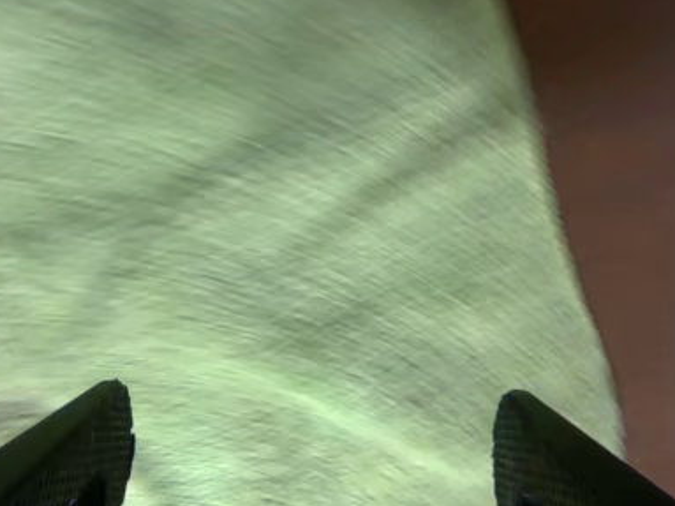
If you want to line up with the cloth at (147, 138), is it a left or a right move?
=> left
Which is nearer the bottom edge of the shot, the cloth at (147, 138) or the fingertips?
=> the fingertips
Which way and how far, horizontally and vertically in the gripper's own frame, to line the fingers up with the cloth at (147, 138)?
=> 4.0 cm left and 3.2 cm up
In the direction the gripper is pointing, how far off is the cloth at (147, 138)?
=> 6.3 cm
